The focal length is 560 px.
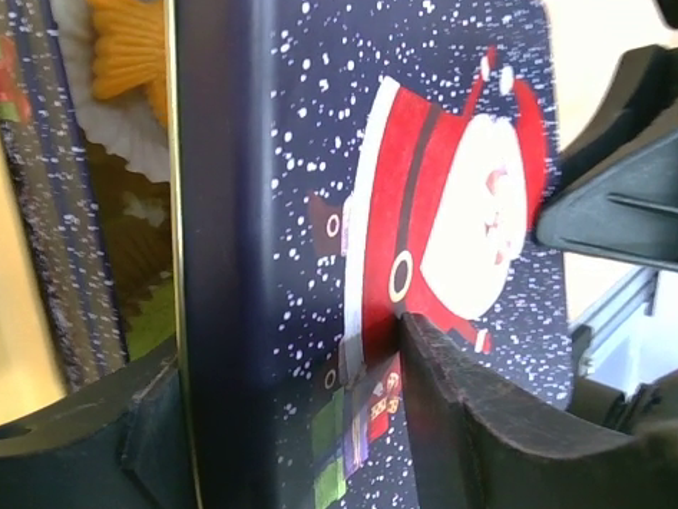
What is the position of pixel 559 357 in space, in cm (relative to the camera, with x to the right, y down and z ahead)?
(9.5, 4.5, 24.1)

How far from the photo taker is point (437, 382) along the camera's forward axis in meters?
0.11

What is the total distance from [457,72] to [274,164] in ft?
0.26

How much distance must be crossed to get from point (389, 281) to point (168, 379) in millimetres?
58

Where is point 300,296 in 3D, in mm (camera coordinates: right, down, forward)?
(-8, 8, 114)

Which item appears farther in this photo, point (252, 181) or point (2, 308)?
point (2, 308)

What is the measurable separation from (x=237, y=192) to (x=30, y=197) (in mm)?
75

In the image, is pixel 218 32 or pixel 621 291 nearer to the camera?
pixel 218 32

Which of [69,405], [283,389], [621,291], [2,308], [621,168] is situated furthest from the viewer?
[621,291]

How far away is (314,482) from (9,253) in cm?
10.4

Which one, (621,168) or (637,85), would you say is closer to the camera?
(621,168)

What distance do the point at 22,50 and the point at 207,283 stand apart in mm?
68

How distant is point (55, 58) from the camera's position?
0.382 ft

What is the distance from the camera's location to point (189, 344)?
0.11m

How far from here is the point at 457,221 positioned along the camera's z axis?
17.0 cm

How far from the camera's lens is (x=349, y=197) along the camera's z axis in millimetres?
125

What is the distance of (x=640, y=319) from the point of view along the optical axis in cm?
72.0

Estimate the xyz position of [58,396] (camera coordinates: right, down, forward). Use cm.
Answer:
(-4.5, 2.3, 8.9)

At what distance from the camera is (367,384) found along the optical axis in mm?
139

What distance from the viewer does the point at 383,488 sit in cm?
15.1

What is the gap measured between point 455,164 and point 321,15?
69 millimetres

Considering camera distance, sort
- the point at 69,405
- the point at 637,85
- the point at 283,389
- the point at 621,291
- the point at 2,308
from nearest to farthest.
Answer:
the point at 69,405, the point at 283,389, the point at 2,308, the point at 637,85, the point at 621,291

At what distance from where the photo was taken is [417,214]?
151 mm
